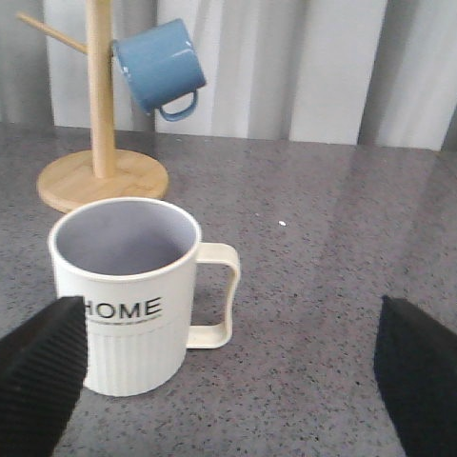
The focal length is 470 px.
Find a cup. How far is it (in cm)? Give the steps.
Pixel: (128, 252)
Opposite edges: (124, 197), (176, 370)
Apparent span = sqrt((176 - 124)^2 + (370 - 197)^2) = 181 px
True span ≈ 11.4 cm
Distance from the camera = focal length * true span / apparent span = 470 * 11.4 / 181 = 29.6 cm
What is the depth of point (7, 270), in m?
0.38
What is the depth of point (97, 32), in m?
0.42
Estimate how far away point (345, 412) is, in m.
0.29
